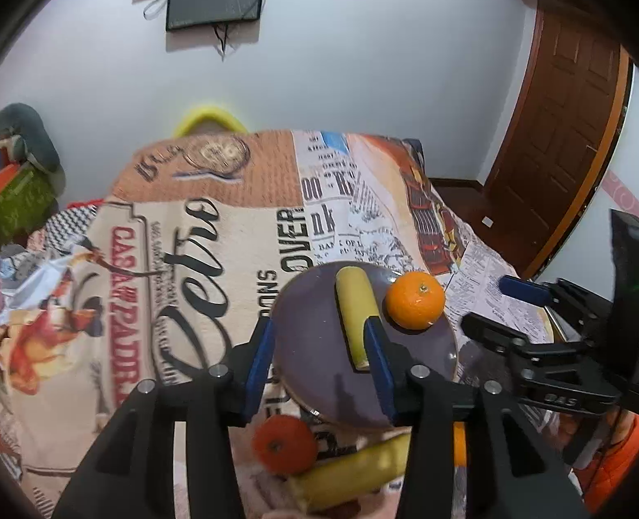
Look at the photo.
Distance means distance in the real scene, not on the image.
Compute the norm of the vector from the point at (278, 450) to the point at (506, 332). Tell me briefly. roughly 16.5 cm
What's the depth of the plate located at (316, 364) in this frame? Tell me briefly. The depth is 21.3 cm.
How much farther than the point at (506, 332) is the point at (195, 333) from the camera? Tell me briefly. About 9.6 cm.
Depth reading at the table located at (197, 249)? Tell me briefly. It's roughly 28.1 cm from the lens.
Which of these two is further from the camera: the point at (278, 360), the point at (278, 450)? Tell me briefly. That's the point at (278, 360).
need distance the table located at (197, 249) to the plate located at (316, 364)
Tell me briefly. approx 19.2 cm
How far is the point at (459, 234) from where the picture was taken? Tell me briefly. Looks like 38.9 cm.
